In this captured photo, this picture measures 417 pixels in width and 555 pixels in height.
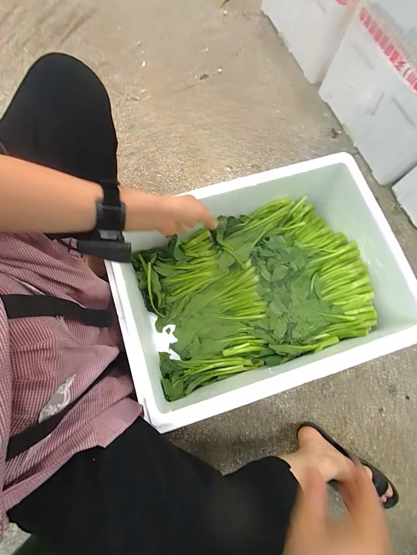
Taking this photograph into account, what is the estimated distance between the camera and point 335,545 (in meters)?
0.172

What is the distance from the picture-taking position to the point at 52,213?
28.5 cm

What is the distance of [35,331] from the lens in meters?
0.269

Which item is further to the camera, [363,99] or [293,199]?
[363,99]

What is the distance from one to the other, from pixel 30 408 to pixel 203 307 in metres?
0.398

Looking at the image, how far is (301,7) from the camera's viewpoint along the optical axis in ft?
2.872

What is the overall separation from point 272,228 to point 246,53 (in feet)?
2.595

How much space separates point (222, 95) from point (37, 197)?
882 millimetres

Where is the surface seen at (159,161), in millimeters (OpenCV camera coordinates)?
(-162, -368, 823)

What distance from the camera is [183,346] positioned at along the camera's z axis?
615mm

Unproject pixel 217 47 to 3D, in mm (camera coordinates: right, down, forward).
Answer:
(27, -853, 1004)

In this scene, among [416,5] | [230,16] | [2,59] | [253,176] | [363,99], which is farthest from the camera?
[230,16]

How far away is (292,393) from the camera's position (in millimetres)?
623

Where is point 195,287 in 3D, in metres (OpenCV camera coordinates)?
(-0.035, 0.031, 0.608)

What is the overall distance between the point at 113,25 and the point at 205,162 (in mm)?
683

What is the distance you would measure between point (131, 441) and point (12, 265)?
0.309 metres

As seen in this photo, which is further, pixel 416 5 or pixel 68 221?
pixel 416 5

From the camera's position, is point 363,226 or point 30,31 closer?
point 363,226

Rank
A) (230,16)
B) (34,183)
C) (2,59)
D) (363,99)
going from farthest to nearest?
(230,16) > (2,59) > (363,99) > (34,183)

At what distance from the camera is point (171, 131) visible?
2.827 feet

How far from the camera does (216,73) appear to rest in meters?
0.955

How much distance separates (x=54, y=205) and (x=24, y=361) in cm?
18.0

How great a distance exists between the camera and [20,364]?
0.251m
